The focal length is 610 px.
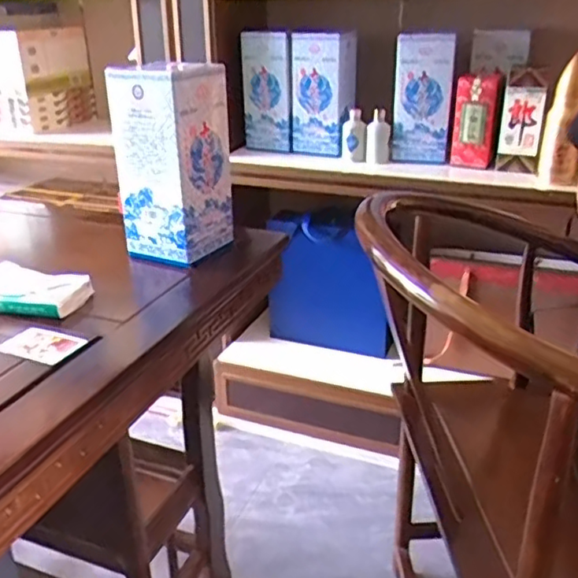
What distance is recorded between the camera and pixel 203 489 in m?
1.110

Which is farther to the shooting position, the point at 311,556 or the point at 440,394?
the point at 311,556

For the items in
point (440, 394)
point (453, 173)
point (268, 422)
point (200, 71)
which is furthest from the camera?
point (268, 422)

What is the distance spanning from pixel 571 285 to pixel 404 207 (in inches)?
26.52

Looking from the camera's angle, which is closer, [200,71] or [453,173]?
[200,71]

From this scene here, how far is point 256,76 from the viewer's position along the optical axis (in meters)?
1.534

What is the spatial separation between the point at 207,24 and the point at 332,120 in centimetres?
37.3

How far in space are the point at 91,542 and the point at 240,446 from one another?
76.6cm

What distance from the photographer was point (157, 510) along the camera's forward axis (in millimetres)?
1064

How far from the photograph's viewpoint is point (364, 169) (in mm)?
1520

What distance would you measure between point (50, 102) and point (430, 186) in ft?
3.842

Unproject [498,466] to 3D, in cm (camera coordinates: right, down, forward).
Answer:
(34.9, 29.5, 102.0)

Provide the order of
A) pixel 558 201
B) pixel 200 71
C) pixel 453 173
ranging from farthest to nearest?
pixel 453 173
pixel 558 201
pixel 200 71

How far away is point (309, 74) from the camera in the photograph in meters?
1.495

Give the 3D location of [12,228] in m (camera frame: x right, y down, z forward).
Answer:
(-0.981, -0.213, 2.176)

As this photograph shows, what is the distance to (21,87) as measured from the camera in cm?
171.8

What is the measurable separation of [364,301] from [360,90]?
0.535 meters

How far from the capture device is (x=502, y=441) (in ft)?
3.328

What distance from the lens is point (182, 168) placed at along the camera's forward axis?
877mm

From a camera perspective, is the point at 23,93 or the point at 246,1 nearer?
the point at 246,1

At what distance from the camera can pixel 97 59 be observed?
1.967m

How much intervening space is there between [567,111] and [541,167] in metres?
0.130

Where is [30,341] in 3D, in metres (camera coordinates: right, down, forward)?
(-0.301, 0.061, 0.716)
